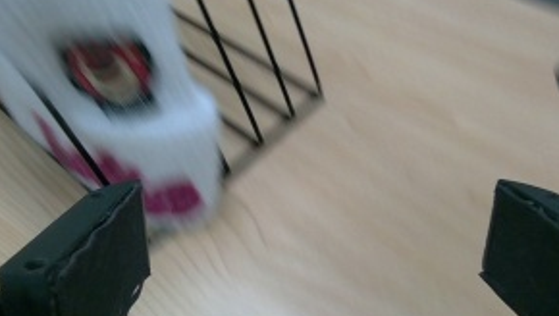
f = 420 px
From where the picture was taken, the white hat located at [68, 68] is about 17 cm away.
Relative to the point at [438, 155], the point at [372, 39] is further back by 8 cm.
The photo places the point at [415, 81] at a depth of 32 cm.
The z-distance from the camera to the point at [361, 263] is 22 cm.
The point at [315, 286] appears at a camera distance of 22 cm.
